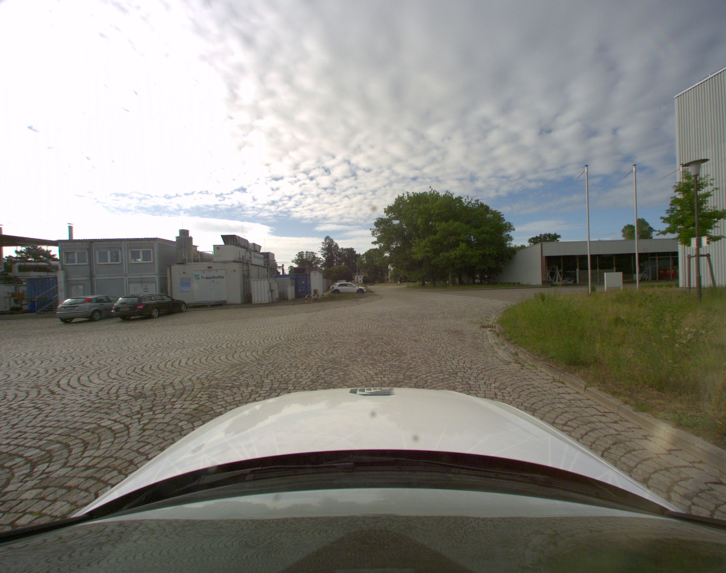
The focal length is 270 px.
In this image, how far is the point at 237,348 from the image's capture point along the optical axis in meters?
6.56

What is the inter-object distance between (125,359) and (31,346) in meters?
5.02

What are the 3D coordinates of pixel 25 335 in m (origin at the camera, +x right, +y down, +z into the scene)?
(-14.75, 2.13, 11.70)

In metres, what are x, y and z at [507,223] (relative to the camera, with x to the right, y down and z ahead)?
(19.44, -8.49, 37.93)

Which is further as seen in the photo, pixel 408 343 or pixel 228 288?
pixel 228 288

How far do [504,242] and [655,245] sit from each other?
59.4ft

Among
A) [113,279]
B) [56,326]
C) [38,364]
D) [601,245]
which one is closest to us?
[38,364]

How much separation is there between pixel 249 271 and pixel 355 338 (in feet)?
65.9

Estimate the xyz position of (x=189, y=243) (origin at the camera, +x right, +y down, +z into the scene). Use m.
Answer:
(-15.23, -3.48, 23.19)

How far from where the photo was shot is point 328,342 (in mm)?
7103

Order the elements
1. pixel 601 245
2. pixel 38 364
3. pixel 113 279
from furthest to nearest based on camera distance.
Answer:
pixel 601 245
pixel 113 279
pixel 38 364

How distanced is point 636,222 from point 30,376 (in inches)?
1045

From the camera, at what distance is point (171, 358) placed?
5828 mm

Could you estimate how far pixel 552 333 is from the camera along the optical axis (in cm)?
558

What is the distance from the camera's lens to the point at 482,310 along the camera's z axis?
13.5 metres

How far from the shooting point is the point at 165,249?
23525 millimetres

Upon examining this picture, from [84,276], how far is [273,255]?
16682mm

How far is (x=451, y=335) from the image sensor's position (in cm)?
793

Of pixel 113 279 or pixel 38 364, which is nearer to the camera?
pixel 38 364

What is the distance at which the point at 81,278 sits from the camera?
861 inches

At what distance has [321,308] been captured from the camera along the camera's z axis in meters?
19.2

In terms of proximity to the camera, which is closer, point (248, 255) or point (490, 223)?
point (248, 255)

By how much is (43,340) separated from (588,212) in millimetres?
26685
